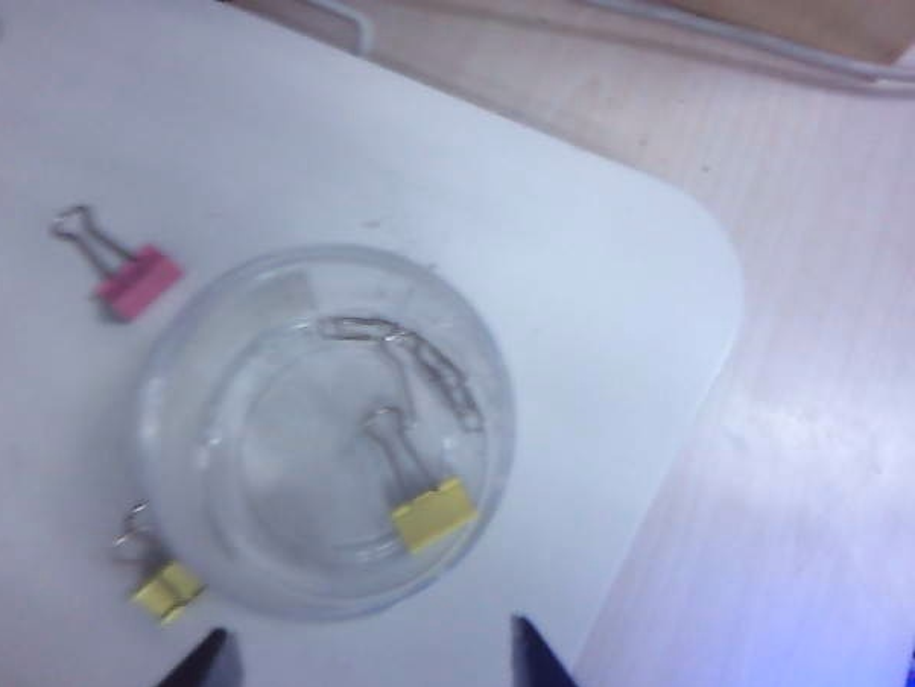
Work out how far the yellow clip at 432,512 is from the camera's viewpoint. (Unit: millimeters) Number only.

230

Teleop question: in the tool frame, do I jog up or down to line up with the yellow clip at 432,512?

down

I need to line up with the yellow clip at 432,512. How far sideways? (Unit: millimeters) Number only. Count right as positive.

+5

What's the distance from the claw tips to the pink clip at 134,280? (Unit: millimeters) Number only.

188

